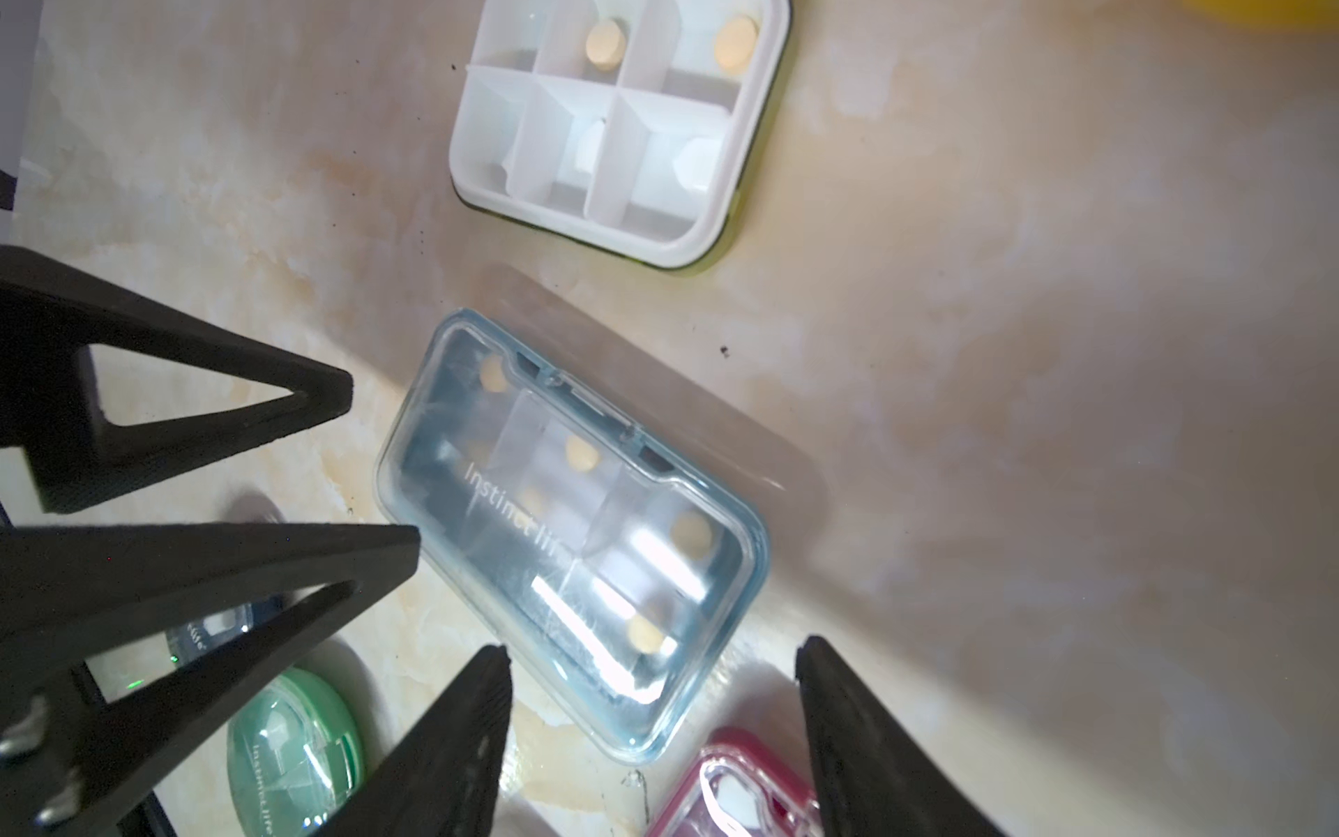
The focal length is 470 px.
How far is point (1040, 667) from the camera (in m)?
0.101
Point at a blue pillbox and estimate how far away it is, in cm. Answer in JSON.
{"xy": [572, 536], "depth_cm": 14.8}
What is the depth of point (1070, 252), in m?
0.099
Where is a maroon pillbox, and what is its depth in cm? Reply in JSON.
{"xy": [731, 790], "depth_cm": 11.1}
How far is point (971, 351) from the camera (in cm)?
10.6
